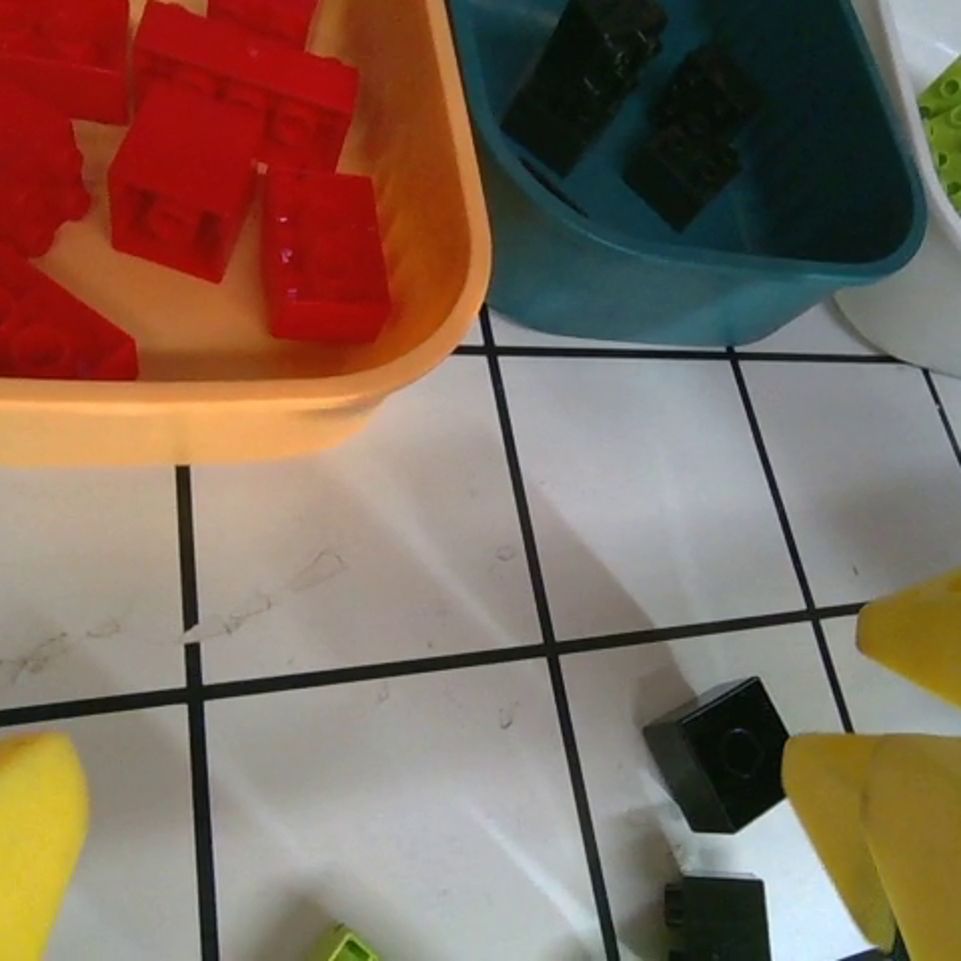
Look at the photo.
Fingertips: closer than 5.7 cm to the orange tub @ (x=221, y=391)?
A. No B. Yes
A
